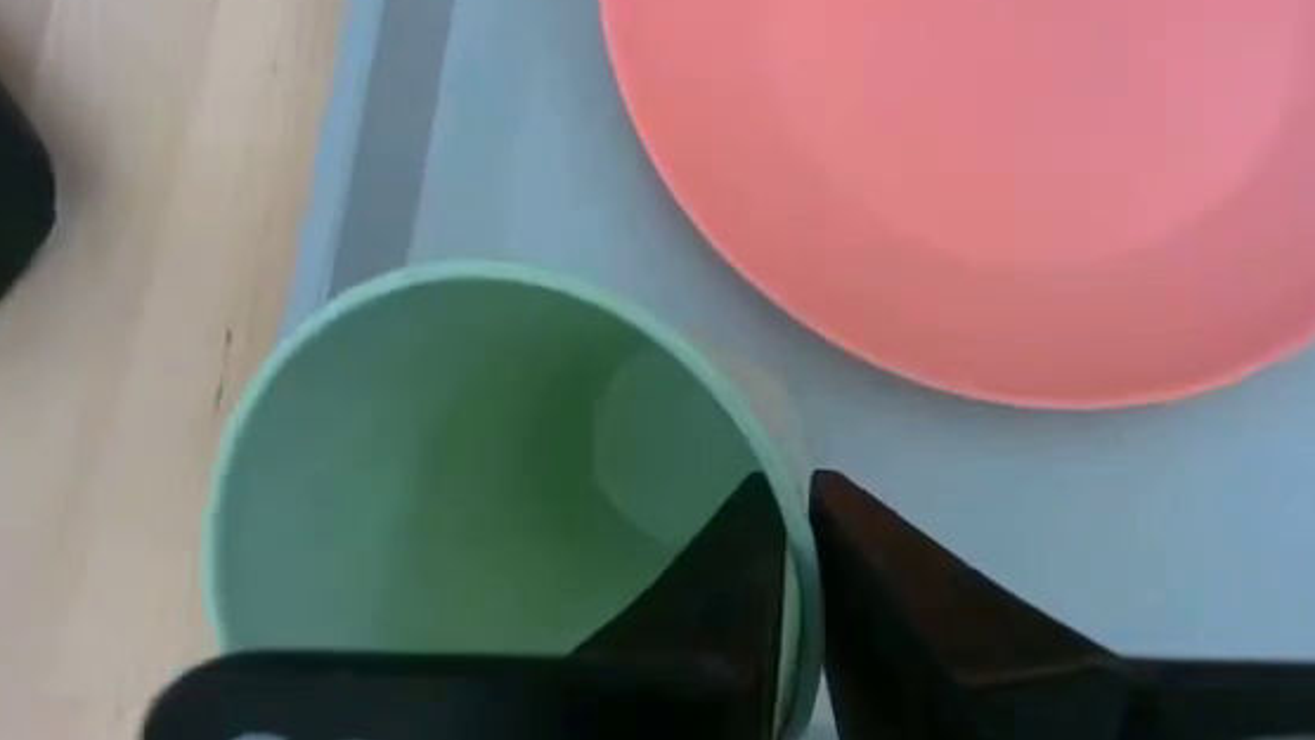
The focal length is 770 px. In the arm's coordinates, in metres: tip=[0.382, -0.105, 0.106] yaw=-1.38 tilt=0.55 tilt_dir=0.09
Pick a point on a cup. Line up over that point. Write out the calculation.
Cup: at (493, 443)
Where the gripper would land: (733, 523)
Offset right in the image ≈ -0.052 m
Offset up in the image ≈ 0.015 m
Image right, in the arm's axes = (cos(yaw), sin(yaw)) = (cos(-1.38), sin(-1.38)) = (0.190, -0.982)
Image up, in the arm's axes = (-sin(yaw), cos(yaw)) = (0.982, 0.190)
Move = offset right * image right + offset up * image up = -0.052 * (0.190, -0.982) + 0.015 * (0.982, 0.190) = (0.005, 0.054) m
Goal = tip + move = (0.382, -0.105) + (0.005, 0.054) = (0.387, -0.051) m
Distance to move = sqrt(0.005^2 + 0.054^2) = 0.054 m
Lined up before the move (within 0.02 m)? 0.054 >= 0.02, so no
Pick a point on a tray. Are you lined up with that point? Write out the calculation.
Tray: at (1223, 526)
Where the gripper would land: (733, 523)
Offset right in the image ≈ 0.143 m
Offset up in the image ≈ -0.002 m
Image right, in the arm's axes = (cos(yaw), sin(yaw)) = (cos(-1.38), sin(-1.38)) = (0.190, -0.982)
Image up, in the arm's axes = (-sin(yaw), cos(yaw)) = (0.982, 0.190)
Move = offset right * image right + offset up * image up = 0.143 * (0.190, -0.982) + (-0.002) * (0.982, 0.190) = (0.025, -0.141) m
Goal = tip + move = (0.382, -0.105) + (0.025, -0.141) = (0.407, -0.246) m
Distance to move = sqrt(0.025^2 + (-0.141)^2) = 0.143 m
Lined up (within 0.02 m)? 0.143 >= 0.02, so no
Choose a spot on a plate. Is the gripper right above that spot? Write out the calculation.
Plate: at (1072, 166)
Where the gripper would land: (733, 523)
Offset right in the image ≈ 0.104 m
Offset up in the image ≈ 0.105 m
Image right, in the arm's axes = (cos(yaw), sin(yaw)) = (cos(-1.38), sin(-1.38)) = (0.190, -0.982)
Image up, in the arm's axes = (-sin(yaw), cos(yaw)) = (0.982, 0.190)
Move = offset right * image right + offset up * image up = 0.104 * (0.190, -0.982) + 0.105 * (0.982, 0.190) = (0.123, -0.082) m
Goal = tip + move = (0.382, -0.105) + (0.123, -0.082) = (0.505, -0.187) m
Distance to move = sqrt(0.123^2 + (-0.082)^2) = 0.148 m
Lined up (within 0.02 m)? 0.148 >= 0.02, so no
